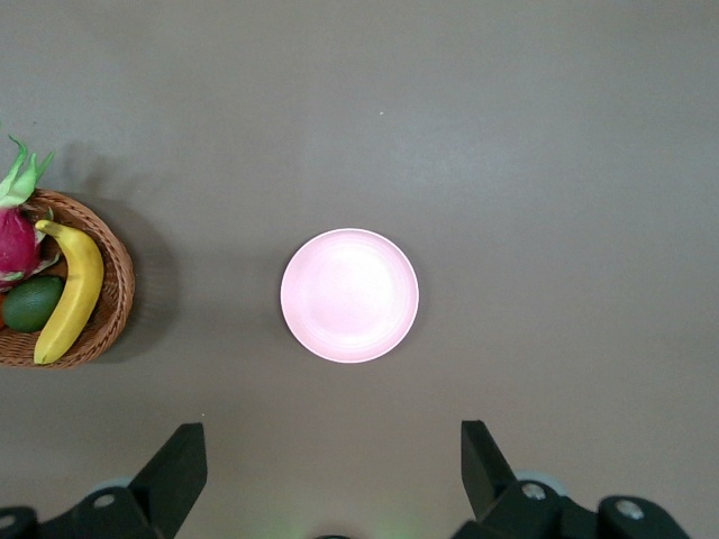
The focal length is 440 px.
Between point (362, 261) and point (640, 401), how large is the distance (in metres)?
0.489

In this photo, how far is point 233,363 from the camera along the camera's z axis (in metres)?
0.662

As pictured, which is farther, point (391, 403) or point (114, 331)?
point (391, 403)

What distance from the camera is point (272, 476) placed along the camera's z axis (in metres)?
0.693

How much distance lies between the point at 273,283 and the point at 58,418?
40.7 centimetres

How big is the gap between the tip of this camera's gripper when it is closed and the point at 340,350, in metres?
0.484

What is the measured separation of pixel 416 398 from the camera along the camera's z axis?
2.202ft

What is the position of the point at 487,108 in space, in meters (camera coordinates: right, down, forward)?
(0.174, -0.227, 0.603)

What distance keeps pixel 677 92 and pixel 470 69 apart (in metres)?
0.293

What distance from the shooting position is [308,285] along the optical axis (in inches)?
24.87

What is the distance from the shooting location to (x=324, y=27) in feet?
1.921

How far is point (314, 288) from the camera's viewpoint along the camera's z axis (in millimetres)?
635

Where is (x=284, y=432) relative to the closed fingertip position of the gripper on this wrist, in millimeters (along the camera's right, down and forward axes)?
(-111, 194, 517)

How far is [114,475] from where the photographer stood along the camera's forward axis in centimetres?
69.2

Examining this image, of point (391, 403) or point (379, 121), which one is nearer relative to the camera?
point (379, 121)

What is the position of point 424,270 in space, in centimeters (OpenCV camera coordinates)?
(9.1, -0.2, 63.9)

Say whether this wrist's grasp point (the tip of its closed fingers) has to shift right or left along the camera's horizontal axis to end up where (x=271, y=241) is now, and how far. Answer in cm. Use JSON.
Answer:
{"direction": "left", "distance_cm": 12.1}

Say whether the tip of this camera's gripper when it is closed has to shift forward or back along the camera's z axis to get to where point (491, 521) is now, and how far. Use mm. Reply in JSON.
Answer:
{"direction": "back", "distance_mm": 73}

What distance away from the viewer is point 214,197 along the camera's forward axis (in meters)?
0.621

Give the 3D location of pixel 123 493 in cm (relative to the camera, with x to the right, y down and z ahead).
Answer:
(-5.9, 5.5, 10.6)

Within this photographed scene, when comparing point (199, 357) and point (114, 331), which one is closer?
point (114, 331)

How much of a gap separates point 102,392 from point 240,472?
0.817ft

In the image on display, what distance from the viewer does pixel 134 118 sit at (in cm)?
60.3

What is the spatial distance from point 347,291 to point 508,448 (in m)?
0.360

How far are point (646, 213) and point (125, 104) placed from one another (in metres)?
0.759
